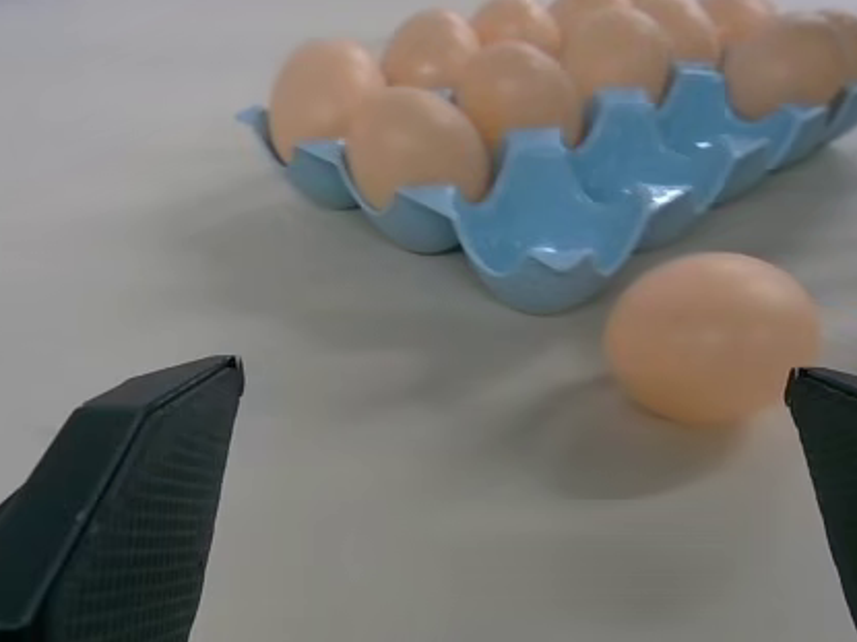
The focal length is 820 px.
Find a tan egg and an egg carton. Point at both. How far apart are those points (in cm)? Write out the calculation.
Tan egg: pixel (705, 339), depth ≈ 17.8 cm
Egg carton: pixel (564, 219), depth ≈ 24.0 cm
Difference across the image ≈ 4.2 cm
Depth difference = 24.0 - 17.8 = 6.2 cm
Total distance = √(difference across the image² + depth difference²) = √(4.2² + 6.2²) = 7.5 cm
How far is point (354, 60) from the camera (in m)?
0.264
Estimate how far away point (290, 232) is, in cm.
27.7
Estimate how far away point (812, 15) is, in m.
0.313
